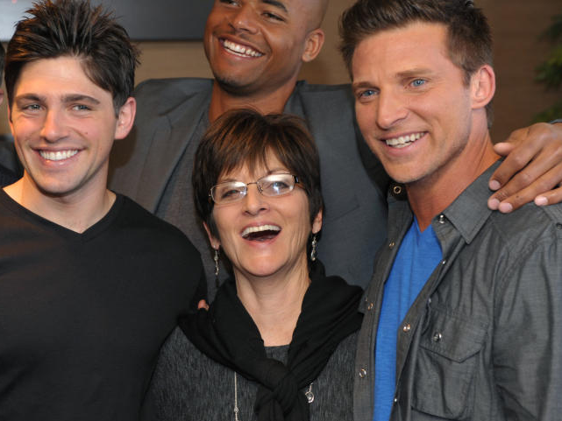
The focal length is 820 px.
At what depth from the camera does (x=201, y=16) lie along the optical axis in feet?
13.3

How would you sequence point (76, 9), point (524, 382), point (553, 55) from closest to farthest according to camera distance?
point (524, 382), point (76, 9), point (553, 55)

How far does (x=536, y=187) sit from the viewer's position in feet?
5.91

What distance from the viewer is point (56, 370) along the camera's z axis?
1861 millimetres

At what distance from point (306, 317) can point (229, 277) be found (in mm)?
330

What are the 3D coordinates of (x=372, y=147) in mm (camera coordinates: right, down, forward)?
(228, -159, 2069)

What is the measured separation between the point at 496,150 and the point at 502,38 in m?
2.68

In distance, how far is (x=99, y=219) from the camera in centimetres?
203

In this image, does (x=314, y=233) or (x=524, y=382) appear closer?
(x=524, y=382)

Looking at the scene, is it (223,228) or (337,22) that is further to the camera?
(337,22)

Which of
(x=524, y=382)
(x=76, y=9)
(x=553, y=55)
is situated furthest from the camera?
(x=553, y=55)

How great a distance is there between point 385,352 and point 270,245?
1.29 ft

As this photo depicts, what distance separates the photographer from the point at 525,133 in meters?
1.93

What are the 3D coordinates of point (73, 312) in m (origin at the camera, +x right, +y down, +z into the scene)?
(-0.49, 0.24, 1.90)

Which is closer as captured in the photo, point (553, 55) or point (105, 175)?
point (105, 175)

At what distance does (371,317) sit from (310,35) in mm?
1253

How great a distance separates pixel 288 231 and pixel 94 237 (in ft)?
1.66

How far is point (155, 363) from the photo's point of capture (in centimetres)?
208

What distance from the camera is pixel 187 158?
273 centimetres

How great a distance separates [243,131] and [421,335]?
73cm

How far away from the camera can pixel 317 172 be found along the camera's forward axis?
88.4 inches

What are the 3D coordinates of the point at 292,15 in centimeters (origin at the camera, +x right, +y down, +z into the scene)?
(4, -68, 285)

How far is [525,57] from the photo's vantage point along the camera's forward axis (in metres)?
4.40
